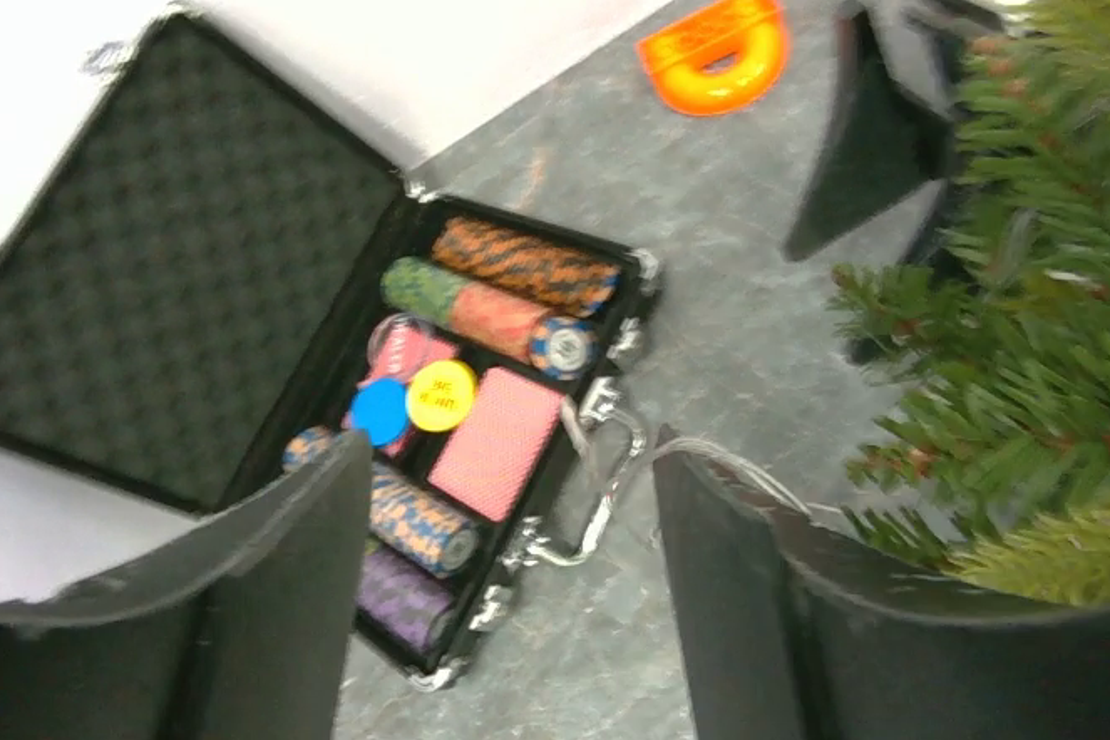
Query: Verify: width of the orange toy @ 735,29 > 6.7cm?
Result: yep
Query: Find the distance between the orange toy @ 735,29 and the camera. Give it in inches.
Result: 20.3
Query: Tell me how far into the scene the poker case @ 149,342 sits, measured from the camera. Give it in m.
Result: 0.488
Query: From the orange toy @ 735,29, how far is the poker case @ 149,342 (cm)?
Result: 46.4
